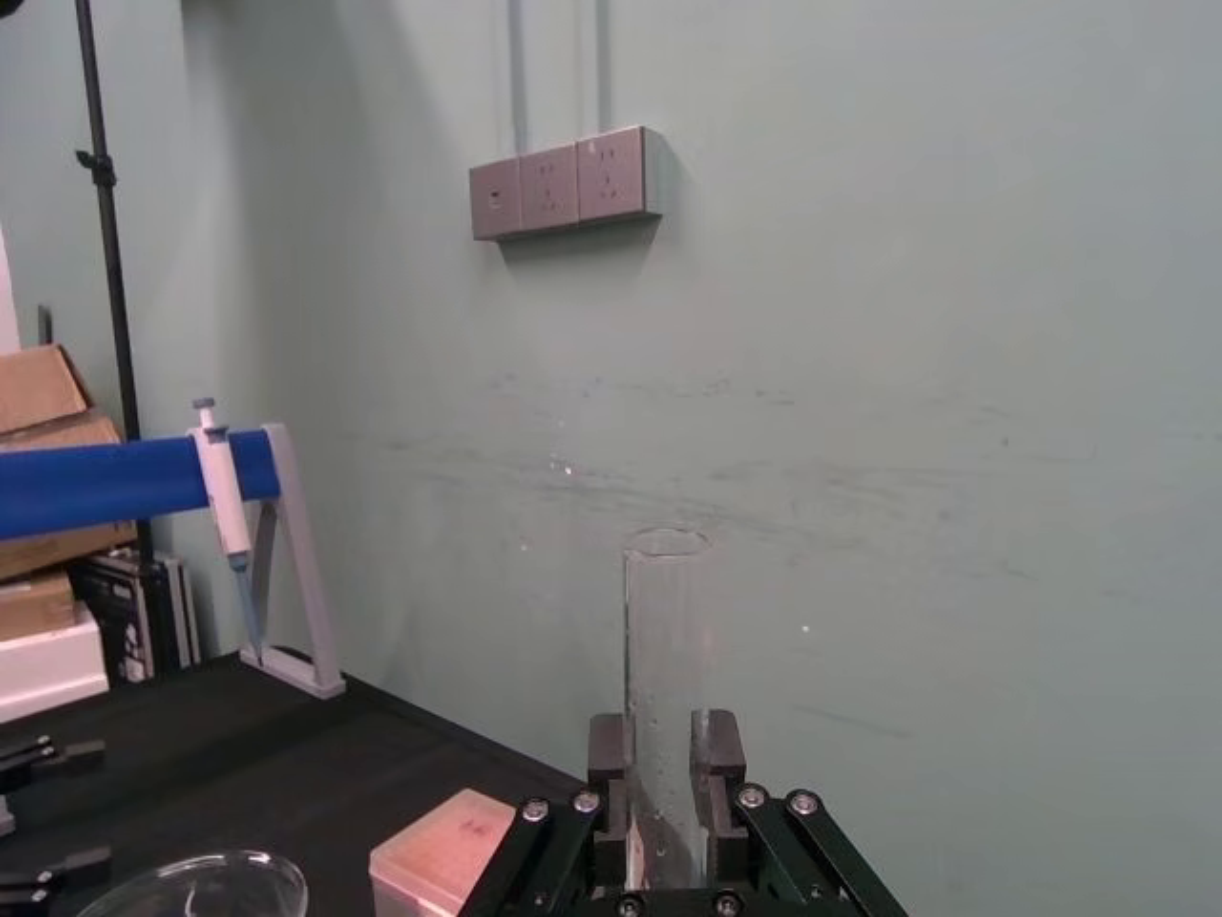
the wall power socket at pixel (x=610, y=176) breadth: 9cm
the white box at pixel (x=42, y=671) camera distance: 149cm
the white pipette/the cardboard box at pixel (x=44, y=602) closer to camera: the white pipette
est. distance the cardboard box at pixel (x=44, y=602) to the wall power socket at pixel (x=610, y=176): 151cm
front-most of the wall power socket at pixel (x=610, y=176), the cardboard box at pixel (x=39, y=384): the wall power socket
